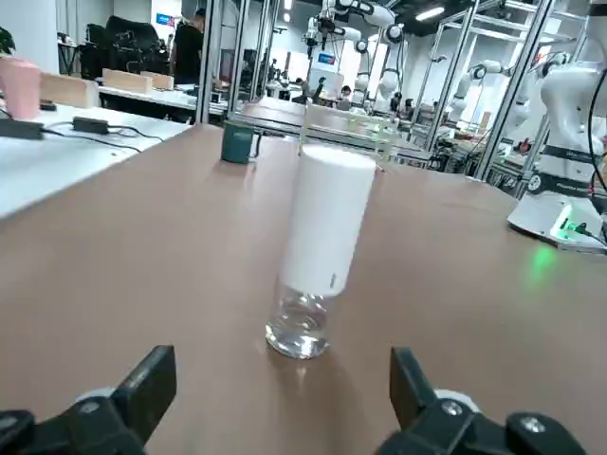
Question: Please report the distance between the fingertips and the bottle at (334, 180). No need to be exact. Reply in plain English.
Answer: approx 6 inches

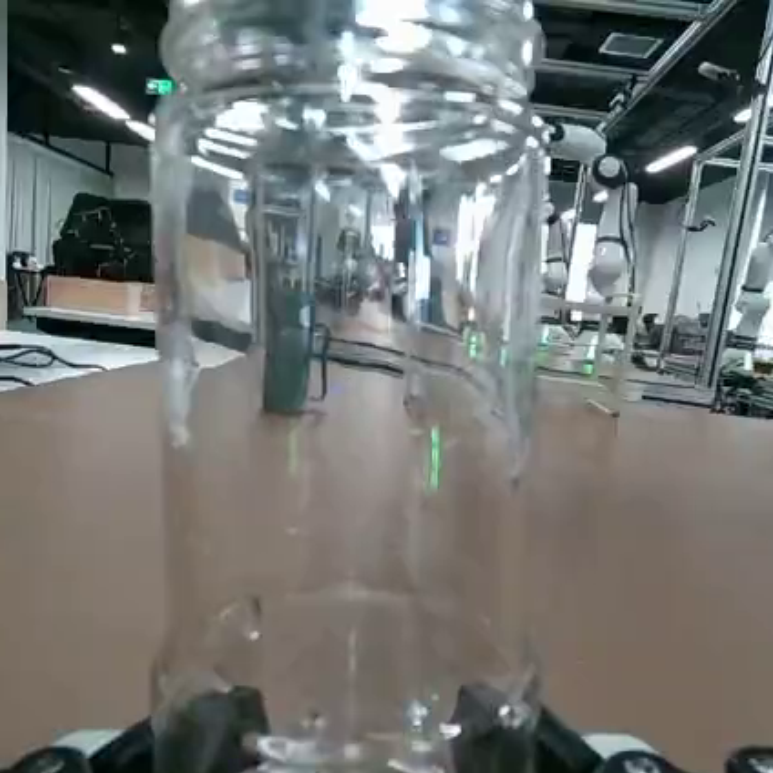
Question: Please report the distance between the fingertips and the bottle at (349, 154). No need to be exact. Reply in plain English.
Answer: approx 4 inches

